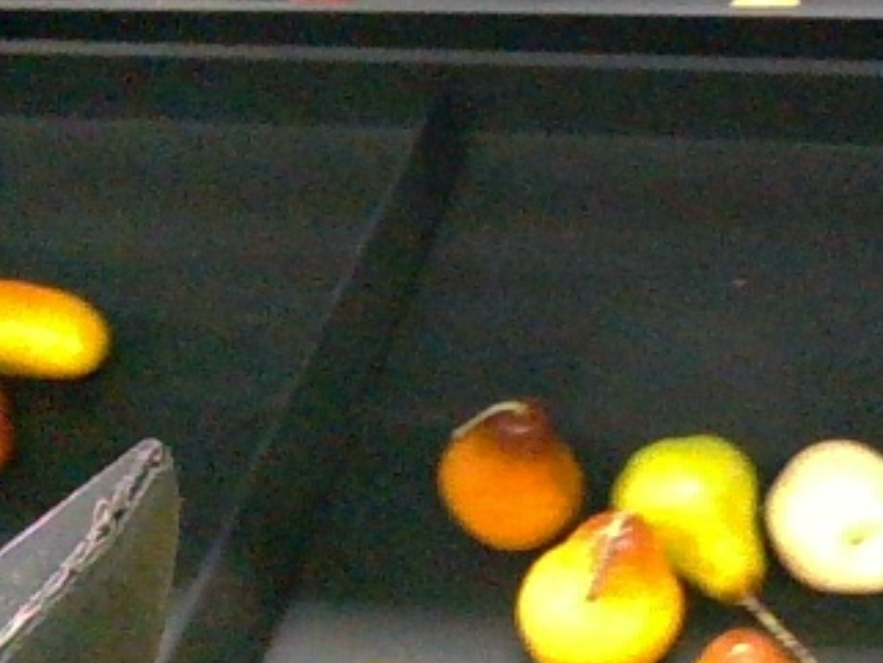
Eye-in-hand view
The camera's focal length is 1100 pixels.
Report the depth value at the pears located at <603, 598>. -> 507 millimetres
Determine the vertical component, in the gripper camera image, of the pears located at <603, 598>'s offset from the gripper's pointing line. -> 326 millimetres down
